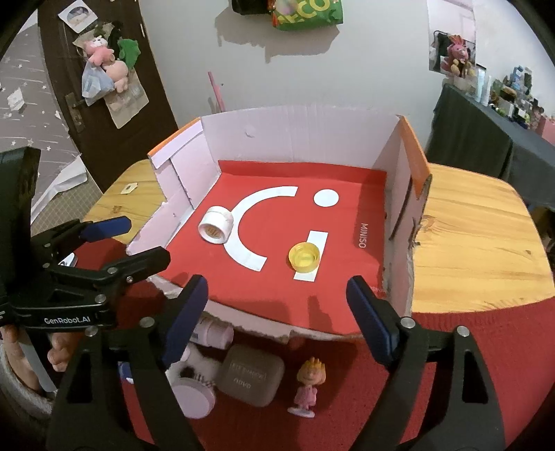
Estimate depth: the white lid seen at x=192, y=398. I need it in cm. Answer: Around 12.2 centimeters.
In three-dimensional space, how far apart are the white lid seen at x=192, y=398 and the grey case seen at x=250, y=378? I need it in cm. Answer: About 5.4 centimeters.
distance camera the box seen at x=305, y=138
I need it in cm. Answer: The camera is 25.6 centimeters from the box seen at x=305, y=138.
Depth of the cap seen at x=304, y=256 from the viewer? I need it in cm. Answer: It's 21.6 centimeters away.
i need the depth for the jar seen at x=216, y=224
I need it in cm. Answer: Estimated at 22.7 centimeters.
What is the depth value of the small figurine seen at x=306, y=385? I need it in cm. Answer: 13.0 centimeters, roughly.
